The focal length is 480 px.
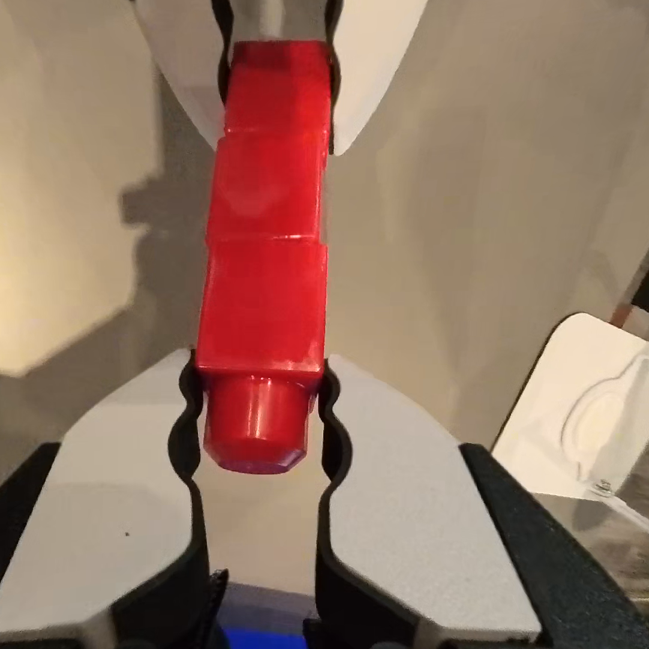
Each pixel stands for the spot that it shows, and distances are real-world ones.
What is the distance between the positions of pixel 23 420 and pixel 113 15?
20.0 cm

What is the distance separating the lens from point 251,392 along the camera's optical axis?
11.2 centimetres

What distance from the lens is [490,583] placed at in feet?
0.21

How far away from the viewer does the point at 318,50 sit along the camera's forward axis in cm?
16.5

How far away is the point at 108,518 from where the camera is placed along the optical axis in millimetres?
69

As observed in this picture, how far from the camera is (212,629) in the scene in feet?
1.06

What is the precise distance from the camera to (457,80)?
0.33 metres

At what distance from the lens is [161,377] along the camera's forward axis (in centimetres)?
10.7

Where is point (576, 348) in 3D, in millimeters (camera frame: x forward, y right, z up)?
(449, 212, -28)

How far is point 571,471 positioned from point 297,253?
482 mm

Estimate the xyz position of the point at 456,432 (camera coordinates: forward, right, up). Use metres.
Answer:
(0.412, 0.106, -0.096)

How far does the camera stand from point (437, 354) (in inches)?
14.88

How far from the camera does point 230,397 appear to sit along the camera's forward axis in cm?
11.3

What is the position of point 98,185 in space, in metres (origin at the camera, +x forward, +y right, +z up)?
(0.237, -0.112, 0.065)
